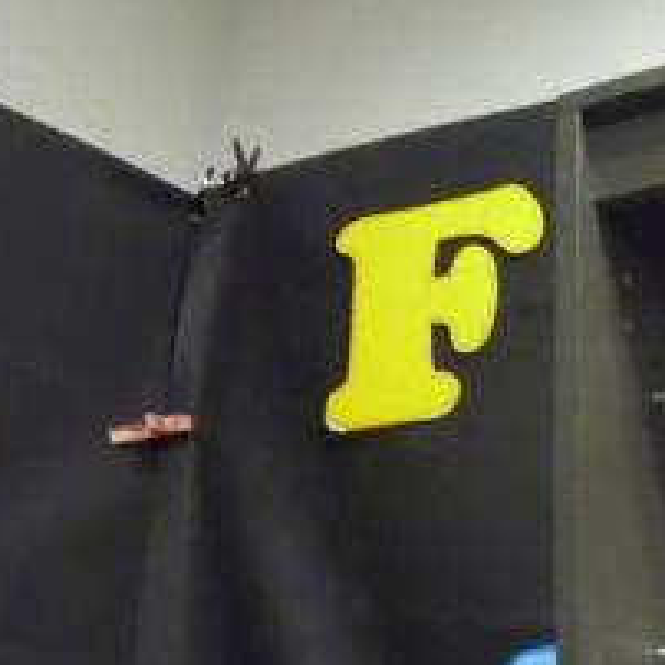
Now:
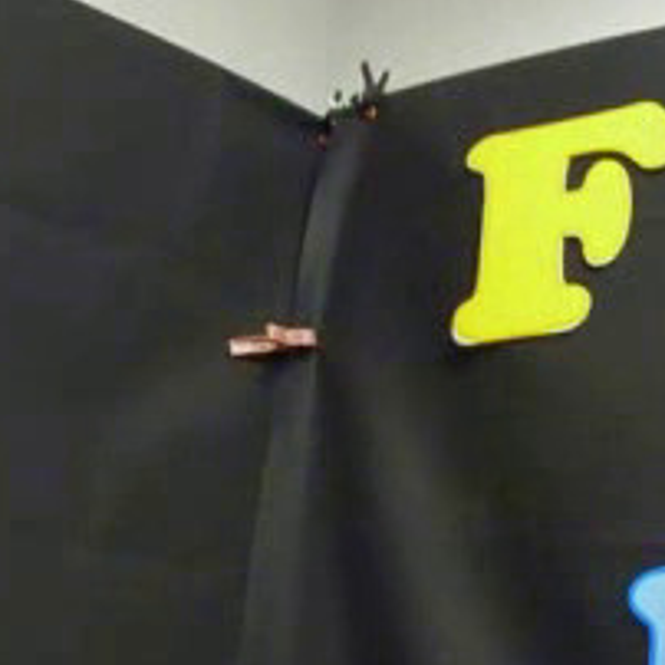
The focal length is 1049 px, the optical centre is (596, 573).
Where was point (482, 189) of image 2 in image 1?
[352, 273]
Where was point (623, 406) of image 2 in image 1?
[494, 492]
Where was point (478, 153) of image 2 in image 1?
[349, 235]
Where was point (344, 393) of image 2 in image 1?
[222, 478]
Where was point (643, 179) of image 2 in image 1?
[508, 264]
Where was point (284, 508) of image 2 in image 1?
[167, 591]
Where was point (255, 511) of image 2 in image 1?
[139, 594]
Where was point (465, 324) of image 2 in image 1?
[338, 411]
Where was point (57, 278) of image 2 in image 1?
out of view
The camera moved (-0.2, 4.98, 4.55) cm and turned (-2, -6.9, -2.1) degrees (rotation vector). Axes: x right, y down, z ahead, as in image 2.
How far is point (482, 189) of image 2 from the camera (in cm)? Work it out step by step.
Same point in image 1: (352, 273)
Lens distortion: too large to triangulate
Depth ≈ 108.9 cm
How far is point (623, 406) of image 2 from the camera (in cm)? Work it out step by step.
Same point in image 1: (494, 492)
Lens distortion: too large to triangulate
Depth ≈ 95.6 cm
